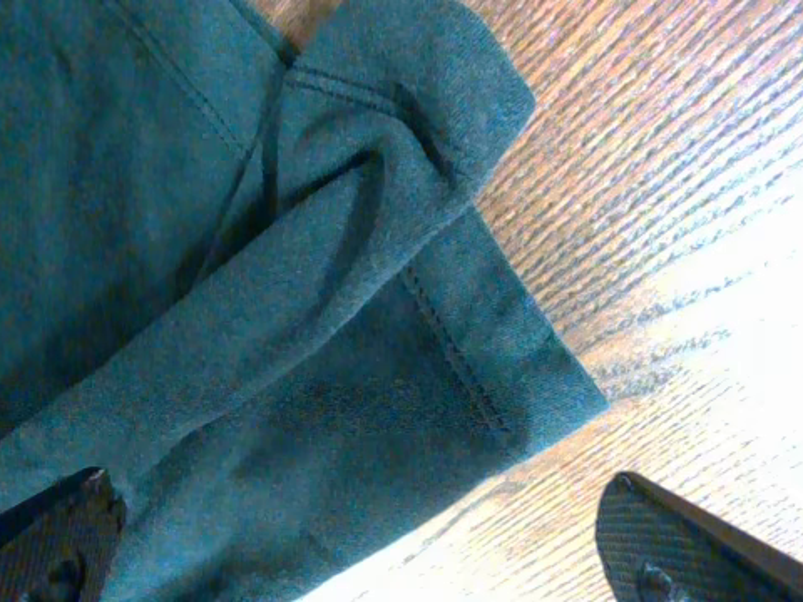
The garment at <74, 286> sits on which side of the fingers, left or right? left
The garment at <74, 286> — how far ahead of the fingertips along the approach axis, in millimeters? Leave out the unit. 78
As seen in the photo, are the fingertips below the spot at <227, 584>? no
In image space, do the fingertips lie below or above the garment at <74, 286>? below
